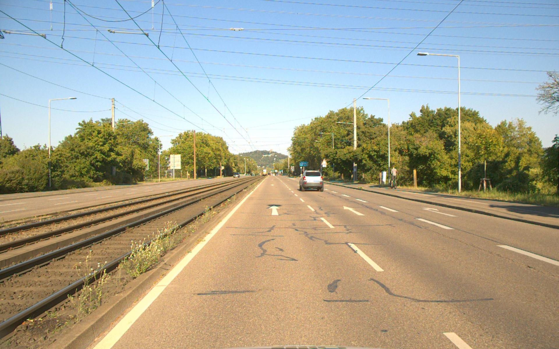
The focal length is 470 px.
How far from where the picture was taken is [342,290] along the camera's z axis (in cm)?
613

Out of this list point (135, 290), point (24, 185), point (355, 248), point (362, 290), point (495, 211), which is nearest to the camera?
point (135, 290)

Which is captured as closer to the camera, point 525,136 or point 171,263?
point 171,263

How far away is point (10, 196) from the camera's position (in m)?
34.5

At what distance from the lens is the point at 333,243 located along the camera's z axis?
33.0ft

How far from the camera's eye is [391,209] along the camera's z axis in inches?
752

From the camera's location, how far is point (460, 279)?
684cm

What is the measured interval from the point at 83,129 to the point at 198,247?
5454 centimetres

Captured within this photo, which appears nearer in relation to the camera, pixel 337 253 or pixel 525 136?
pixel 337 253

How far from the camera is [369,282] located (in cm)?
651

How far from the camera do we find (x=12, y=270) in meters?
7.46

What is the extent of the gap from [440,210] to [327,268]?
42.1 feet

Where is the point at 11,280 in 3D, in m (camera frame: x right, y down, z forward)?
(-4.22, 1.61, 7.27)

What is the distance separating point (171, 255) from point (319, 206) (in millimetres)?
12961

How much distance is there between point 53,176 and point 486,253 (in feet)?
149

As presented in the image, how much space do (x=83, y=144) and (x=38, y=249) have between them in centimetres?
4974

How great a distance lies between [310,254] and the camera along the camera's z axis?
863cm

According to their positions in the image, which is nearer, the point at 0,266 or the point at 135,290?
the point at 135,290

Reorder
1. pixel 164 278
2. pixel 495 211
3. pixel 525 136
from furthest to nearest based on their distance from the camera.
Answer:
pixel 525 136
pixel 495 211
pixel 164 278

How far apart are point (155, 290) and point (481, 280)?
4.53m

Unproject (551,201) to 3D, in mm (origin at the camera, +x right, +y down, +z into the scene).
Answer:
(11227, 1183, 19749)

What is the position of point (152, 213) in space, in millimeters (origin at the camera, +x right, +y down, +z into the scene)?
(-5179, 1543, 18435)

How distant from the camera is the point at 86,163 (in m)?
55.1
